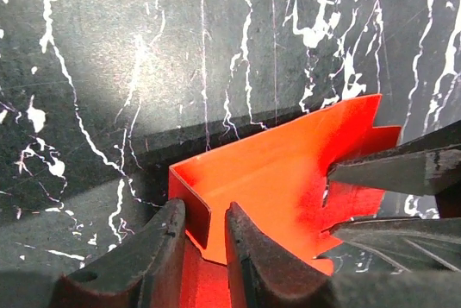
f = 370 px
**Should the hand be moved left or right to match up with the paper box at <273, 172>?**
right

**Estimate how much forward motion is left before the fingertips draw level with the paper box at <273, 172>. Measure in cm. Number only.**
4.2

